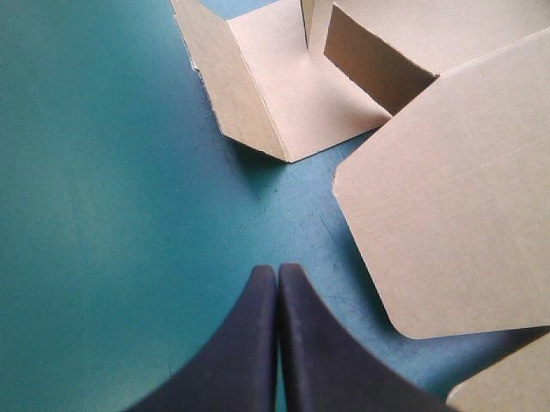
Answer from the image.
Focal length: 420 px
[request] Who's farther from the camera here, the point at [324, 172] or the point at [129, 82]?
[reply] I'd go with the point at [129, 82].
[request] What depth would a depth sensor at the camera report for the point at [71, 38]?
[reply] I'd estimate 473 mm.
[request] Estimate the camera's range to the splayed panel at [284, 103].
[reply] 410 mm, roughly.
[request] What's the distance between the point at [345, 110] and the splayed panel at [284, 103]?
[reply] Estimated: 59 mm.
